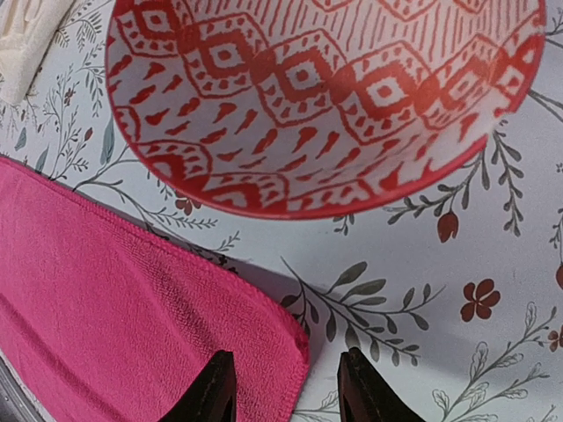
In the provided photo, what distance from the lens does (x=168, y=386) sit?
14.3 cm

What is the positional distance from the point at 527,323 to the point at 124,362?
21.5 cm

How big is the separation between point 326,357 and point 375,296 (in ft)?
0.109

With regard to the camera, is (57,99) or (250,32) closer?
(250,32)

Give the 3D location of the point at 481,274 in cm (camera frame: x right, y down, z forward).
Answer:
(7.2, 2.4, 9.0)

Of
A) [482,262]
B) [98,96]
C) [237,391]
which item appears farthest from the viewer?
[98,96]

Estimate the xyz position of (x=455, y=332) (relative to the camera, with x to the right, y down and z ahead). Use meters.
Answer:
(0.065, 0.047, 0.094)

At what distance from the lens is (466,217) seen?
9.2 cm

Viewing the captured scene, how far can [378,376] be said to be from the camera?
0.071 meters

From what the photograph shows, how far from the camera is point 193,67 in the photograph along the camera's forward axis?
0.311 feet

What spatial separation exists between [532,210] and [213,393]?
0.121 metres

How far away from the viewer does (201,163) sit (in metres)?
0.071

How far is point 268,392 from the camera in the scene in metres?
0.121

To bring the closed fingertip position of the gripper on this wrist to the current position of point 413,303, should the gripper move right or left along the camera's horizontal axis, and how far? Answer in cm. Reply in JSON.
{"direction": "right", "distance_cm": 4.7}

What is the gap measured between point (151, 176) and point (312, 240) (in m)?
0.085

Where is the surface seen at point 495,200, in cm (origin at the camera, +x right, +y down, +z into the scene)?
(7.5, -0.3, 8.8)

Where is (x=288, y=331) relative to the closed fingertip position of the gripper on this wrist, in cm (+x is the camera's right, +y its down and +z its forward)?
(0.1, -0.2, 2.2)

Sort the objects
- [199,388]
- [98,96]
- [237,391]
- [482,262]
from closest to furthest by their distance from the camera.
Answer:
1. [199,388]
2. [482,262]
3. [237,391]
4. [98,96]

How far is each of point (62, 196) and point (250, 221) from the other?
14.6cm

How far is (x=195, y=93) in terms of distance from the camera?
9.3 cm

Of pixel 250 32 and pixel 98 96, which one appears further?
pixel 98 96

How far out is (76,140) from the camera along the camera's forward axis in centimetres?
16.1

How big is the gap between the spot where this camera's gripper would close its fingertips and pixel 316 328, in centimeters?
2.3

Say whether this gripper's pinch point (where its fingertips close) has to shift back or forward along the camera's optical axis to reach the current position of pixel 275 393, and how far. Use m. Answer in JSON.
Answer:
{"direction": "forward", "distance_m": 0.026}

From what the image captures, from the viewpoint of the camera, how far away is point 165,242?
0.444 ft

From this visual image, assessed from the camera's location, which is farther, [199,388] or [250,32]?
[250,32]
